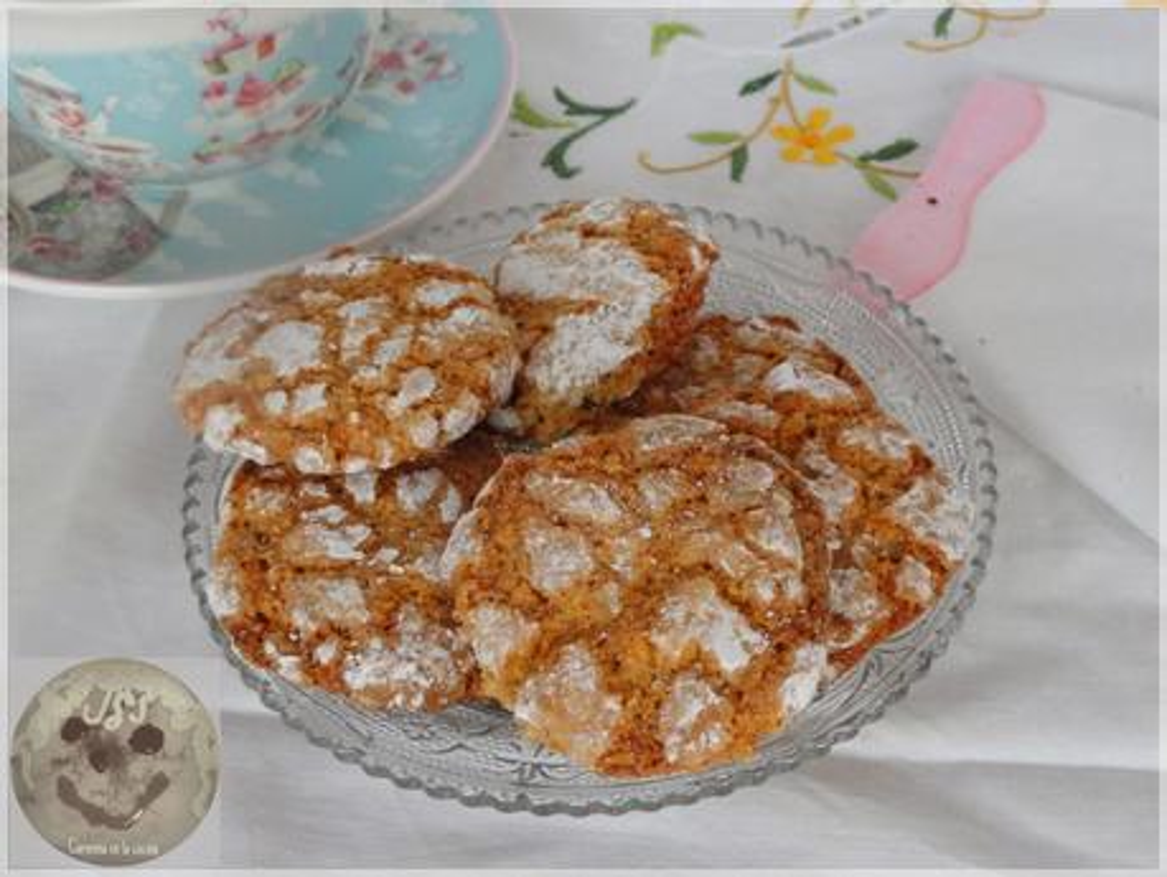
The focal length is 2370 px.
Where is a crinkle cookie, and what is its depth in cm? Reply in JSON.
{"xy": [647, 596], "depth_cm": 45.5}
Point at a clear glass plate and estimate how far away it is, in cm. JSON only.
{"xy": [840, 715], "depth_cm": 46.3}
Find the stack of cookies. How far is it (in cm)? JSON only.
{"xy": [558, 489], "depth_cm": 46.6}
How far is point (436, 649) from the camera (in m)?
0.463
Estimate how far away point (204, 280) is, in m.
0.544
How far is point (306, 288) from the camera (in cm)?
51.1
